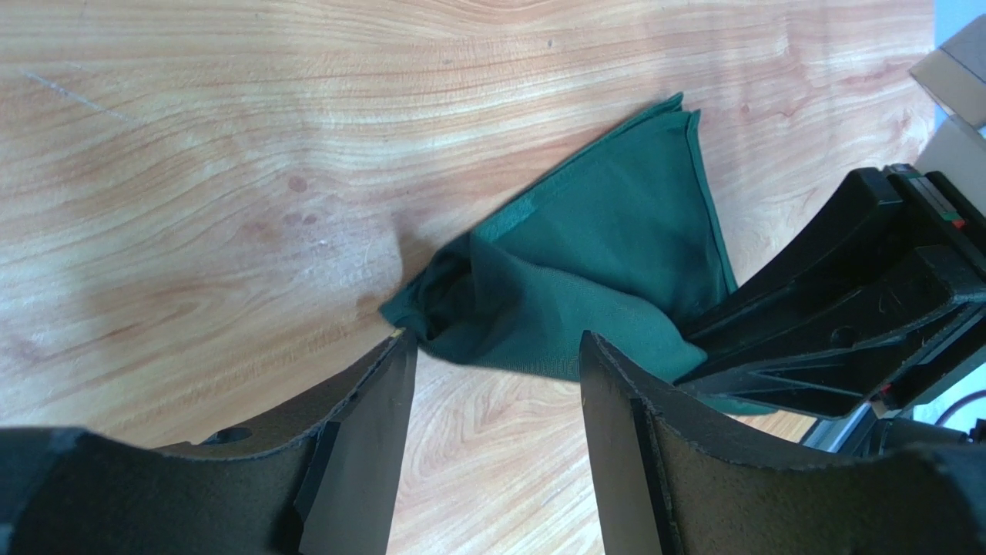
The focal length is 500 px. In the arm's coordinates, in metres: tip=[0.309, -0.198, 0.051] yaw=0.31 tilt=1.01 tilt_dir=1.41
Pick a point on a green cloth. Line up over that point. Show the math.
Green cloth: at (594, 257)
Spot straight below the gripper: (431, 332)
Offset right in the picture ≈ 0.085 m
Offset up in the picture ≈ 0.029 m
Picture right, in the arm's axes = (cos(yaw), sin(yaw)) = (cos(0.31), sin(0.31)) = (0.952, 0.305)
Picture up, in the arm's axes = (-sin(yaw), cos(yaw)) = (-0.305, 0.952)
Move = offset right * picture right + offset up * picture up = 0.085 * (0.952, 0.305) + 0.029 * (-0.305, 0.952) = (0.072, 0.054) m
Goal = tip + move = (0.309, -0.198) + (0.072, 0.054) = (0.381, -0.144) m
Length of the move = sqrt(0.072^2 + 0.054^2) = 0.090 m
Lined up before moving (within 0.02 m)? 0.090 >= 0.02, so no
